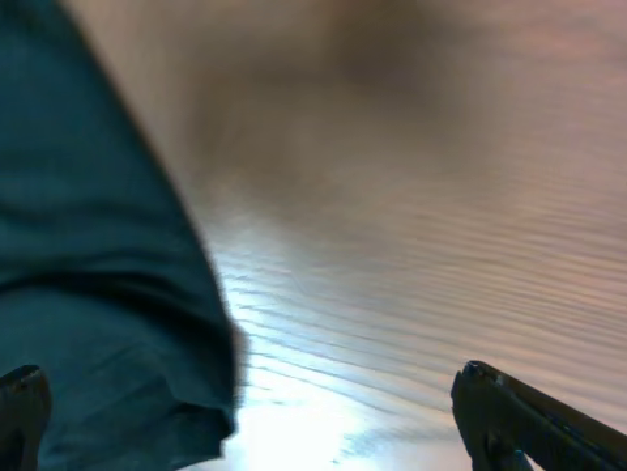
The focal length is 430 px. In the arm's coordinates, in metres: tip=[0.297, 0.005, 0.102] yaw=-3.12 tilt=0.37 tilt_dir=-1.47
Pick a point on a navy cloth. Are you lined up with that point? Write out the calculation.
Navy cloth: pixel (18, 257)
Where the gripper would land: (257, 286)
Gap right in the picture ≈ -0.118 m
Gap up in the picture ≈ 0.013 m
Picture right, in the arm's axes = (cos(yaw), sin(yaw)) = (cos(-3.12), sin(-3.12)) = (-1.000, -0.022)
Picture up, in the arm's axes = (-sin(yaw), cos(yaw)) = (0.022, -1.000)
Move = gap right * picture right + gap up * picture up = -0.118 * (-1.000, -0.022) + 0.013 * (0.022, -1.000) = (0.118, -0.010) m
New position = tip + move = (0.297, 0.005) + (0.118, -0.010) = (0.415, -0.005) m
Distance to move = sqrt(0.118^2 + (-0.010)^2) = 0.118 m
Lined up (within 0.02 m)? 0.118 >= 0.02, so no
